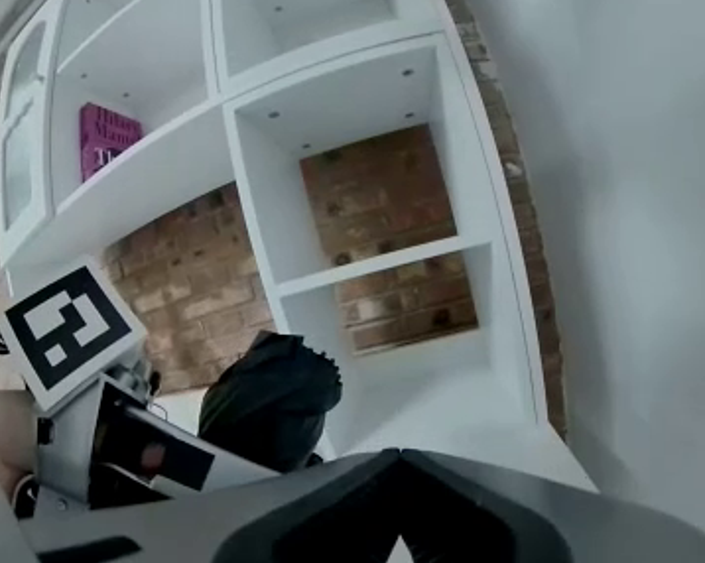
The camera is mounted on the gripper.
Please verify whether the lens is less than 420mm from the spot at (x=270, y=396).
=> yes
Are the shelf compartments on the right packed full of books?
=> No, the compartments on the right look empty.
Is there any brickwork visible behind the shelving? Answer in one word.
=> Yes
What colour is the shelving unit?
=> The shelving unit is white.
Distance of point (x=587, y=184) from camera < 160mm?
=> no
